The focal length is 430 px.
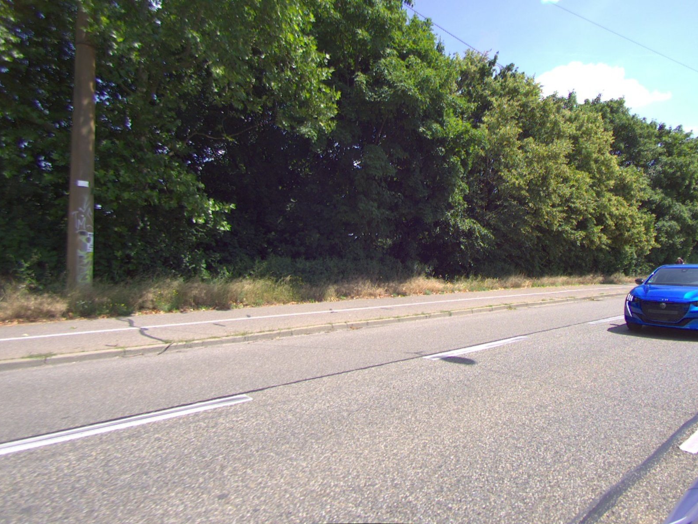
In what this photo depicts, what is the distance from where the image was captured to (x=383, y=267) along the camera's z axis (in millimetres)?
16377

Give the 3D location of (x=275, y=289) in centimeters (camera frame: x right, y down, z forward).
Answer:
(-216, 78, 1281)

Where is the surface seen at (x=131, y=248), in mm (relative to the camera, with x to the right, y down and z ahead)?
(-5908, -364, 12045)

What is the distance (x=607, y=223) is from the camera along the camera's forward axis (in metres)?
24.5

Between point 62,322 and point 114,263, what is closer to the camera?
point 62,322

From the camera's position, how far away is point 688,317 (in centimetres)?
823

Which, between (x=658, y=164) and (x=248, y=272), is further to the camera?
(x=658, y=164)

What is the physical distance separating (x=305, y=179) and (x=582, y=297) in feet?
38.2

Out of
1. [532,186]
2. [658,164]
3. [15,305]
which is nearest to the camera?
[15,305]

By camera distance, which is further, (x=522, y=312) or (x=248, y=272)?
(x=248, y=272)

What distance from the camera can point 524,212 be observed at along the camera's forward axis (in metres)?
21.0

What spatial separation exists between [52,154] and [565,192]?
65.2ft

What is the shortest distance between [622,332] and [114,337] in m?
9.69

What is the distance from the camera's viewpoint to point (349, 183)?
16.2 meters

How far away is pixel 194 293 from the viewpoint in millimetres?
11114

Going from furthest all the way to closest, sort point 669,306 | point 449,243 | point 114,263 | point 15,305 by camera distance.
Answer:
point 449,243 → point 114,263 → point 15,305 → point 669,306

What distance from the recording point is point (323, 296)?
1347cm

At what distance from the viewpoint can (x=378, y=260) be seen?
54.5 feet

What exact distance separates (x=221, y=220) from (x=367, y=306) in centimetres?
604

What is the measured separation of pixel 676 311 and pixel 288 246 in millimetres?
11140

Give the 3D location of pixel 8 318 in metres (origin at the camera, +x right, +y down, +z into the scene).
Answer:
(-6.65, 1.05, 8.77)

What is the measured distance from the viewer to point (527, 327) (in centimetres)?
939

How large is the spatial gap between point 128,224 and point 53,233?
201 cm
